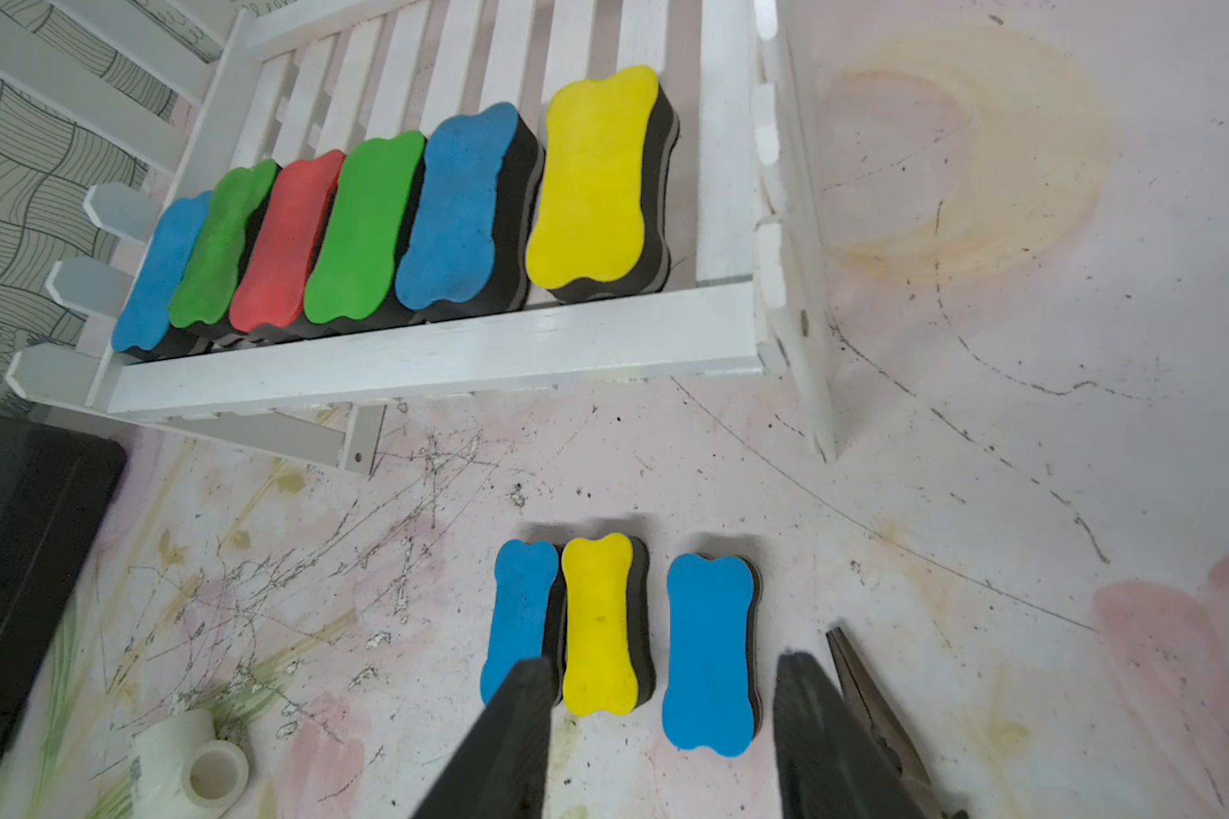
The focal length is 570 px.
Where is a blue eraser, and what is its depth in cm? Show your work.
Location: (711, 701)
Edges: (669, 654), (752, 657)
Size in the image = √((752 − 669)² + (657 − 654)²) = 83 px
True size ≈ 3.5 cm
Distance from the camera = focal length × true size / size in the image = 570 × 3.5 / 83 = 24.0 cm
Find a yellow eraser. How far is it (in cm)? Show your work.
Location: (605, 680)
Edges: (568, 625), (647, 624)
Size in the image = √((647 − 568)² + (625 − 624)²) = 79 px
True size ≈ 3.6 cm
Distance from the camera = focal length × true size / size in the image = 570 × 3.6 / 79 = 26.0 cm
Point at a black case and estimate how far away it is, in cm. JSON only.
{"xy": [4, 488], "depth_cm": 39.7}
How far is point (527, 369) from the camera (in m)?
0.166
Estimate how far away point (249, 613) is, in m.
0.360
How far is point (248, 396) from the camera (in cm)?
20.7
